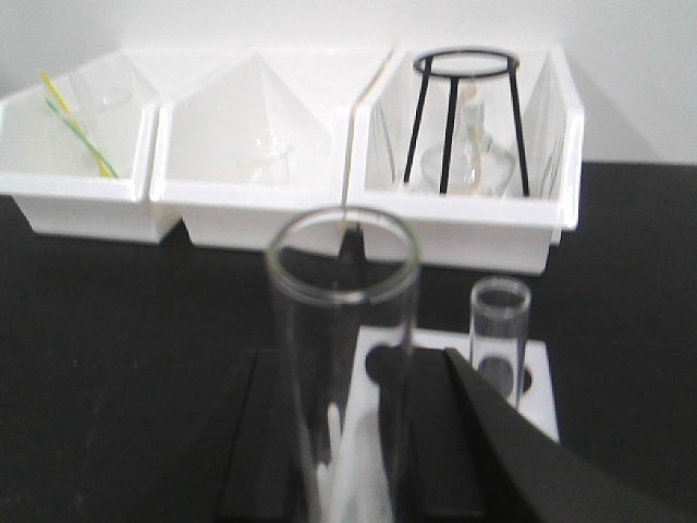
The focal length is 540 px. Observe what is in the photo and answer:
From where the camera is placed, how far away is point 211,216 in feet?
1.43

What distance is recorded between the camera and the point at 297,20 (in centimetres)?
55.2

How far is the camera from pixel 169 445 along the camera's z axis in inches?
11.42

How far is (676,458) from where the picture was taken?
0.27 meters

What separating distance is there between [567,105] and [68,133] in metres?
0.43

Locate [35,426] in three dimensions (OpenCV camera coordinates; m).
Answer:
(-0.175, 0.102, 0.306)

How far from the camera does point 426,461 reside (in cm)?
8.3

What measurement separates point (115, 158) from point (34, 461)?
0.30 m

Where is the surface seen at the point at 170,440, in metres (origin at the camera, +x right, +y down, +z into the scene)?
(-0.095, 0.105, 0.292)

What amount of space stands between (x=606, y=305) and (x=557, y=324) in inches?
1.60

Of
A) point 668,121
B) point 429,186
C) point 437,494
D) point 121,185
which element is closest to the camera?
point 437,494

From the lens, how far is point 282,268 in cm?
8.8

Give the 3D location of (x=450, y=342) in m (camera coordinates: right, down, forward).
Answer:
(0.062, 0.060, 0.329)

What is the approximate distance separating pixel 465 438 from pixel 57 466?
27.0 cm

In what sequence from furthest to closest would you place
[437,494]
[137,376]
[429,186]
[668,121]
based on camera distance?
[668,121], [429,186], [137,376], [437,494]

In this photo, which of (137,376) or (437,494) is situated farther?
(137,376)

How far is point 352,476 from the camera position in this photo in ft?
0.29

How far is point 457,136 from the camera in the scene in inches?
16.86

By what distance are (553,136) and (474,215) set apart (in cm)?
10.2

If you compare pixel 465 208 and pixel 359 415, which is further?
pixel 465 208

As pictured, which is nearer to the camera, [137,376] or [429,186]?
[137,376]

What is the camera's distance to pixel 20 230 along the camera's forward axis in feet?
1.64

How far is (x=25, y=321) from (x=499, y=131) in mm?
395
